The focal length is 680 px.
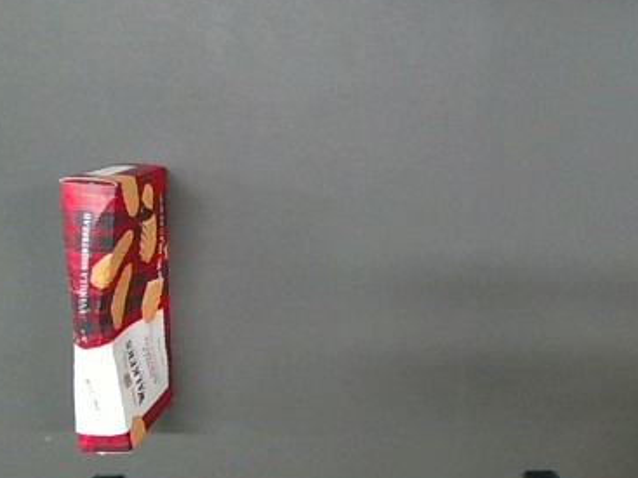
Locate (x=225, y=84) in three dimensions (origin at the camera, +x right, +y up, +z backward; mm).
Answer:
(-71, 118, -527)

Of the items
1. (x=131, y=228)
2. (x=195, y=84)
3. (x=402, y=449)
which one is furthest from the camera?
(x=402, y=449)

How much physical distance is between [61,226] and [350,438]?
304 millimetres

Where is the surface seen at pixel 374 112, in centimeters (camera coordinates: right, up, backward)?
(4.4, 9.8, -52.5)

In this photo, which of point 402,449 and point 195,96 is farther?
point 402,449

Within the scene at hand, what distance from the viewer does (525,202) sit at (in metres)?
0.531

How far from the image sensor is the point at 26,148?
54.4 cm

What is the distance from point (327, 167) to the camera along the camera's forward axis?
0.536 meters

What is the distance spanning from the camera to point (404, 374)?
22.39 inches

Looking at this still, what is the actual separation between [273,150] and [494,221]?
185 millimetres

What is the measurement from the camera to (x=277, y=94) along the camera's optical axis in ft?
1.725

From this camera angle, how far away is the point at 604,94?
511 mm

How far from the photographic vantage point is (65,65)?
20.88 inches

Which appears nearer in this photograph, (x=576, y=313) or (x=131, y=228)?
(x=131, y=228)

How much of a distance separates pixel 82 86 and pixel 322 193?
0.200 metres

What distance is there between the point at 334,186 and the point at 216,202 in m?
0.095

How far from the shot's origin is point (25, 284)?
0.565 m

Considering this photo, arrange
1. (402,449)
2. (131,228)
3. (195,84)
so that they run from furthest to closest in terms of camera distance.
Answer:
(402,449) > (195,84) > (131,228)

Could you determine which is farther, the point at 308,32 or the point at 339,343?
the point at 339,343

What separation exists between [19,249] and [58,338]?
8.0 cm

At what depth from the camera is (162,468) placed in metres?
0.598

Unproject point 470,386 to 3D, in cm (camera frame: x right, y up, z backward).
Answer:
(13.0, -12.7, -56.8)
